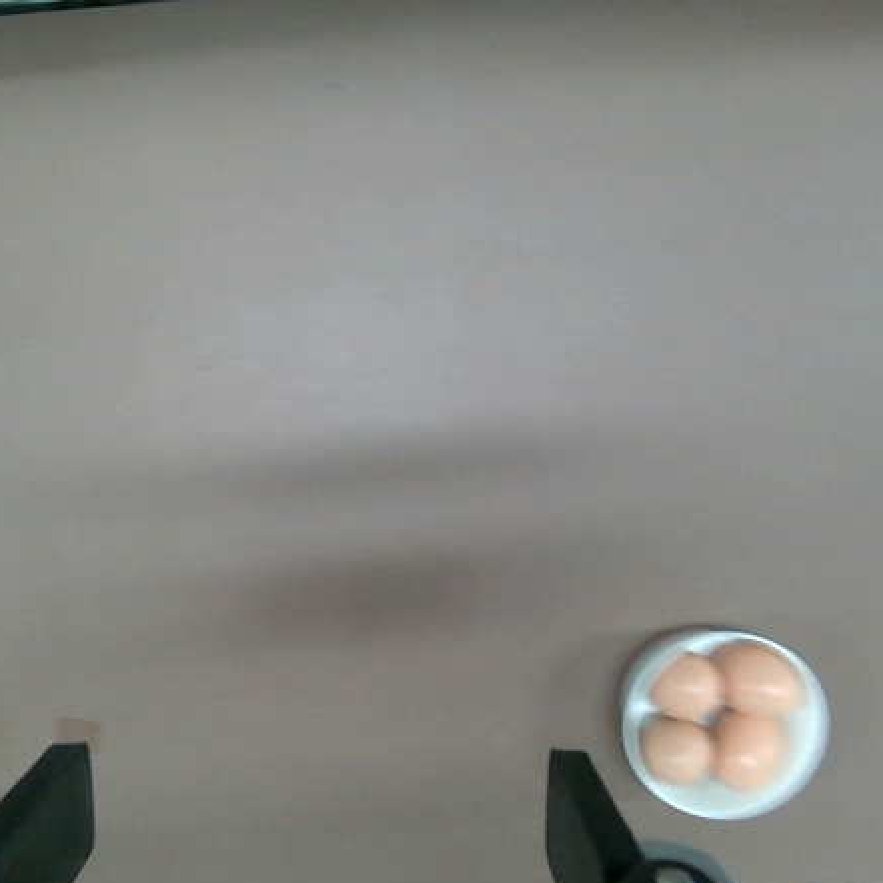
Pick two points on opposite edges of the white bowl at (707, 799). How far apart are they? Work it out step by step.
Actual span ~ 11.8 cm
Edge pixels: (724, 629), (724, 819)
Apparent span = 819 - 629 = 190 px
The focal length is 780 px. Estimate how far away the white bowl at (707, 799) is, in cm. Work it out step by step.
Depth = focal length * actual span / apparent span = 780 * 11.8 / 190 = 48.4 cm
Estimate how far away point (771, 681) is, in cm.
46.6
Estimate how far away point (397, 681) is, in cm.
51.7
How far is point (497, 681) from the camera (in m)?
0.52
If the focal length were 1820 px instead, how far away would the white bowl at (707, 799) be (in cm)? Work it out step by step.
Depth = focal length * actual span / apparent span = 1820 * 11.8 / 190 = 113.0 cm
